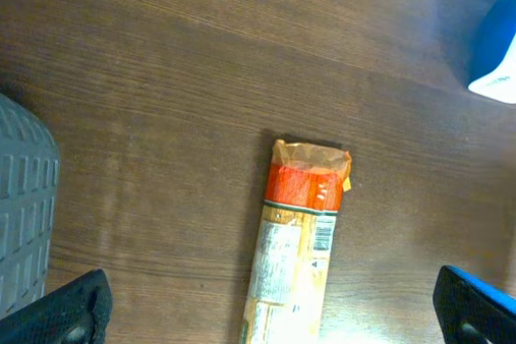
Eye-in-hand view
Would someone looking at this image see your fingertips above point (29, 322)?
yes
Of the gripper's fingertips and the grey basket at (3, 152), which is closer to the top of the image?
the grey basket at (3, 152)
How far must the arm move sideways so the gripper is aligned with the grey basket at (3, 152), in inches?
left by 6.1 inches
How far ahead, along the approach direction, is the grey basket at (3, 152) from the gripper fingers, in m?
about 0.102 meters
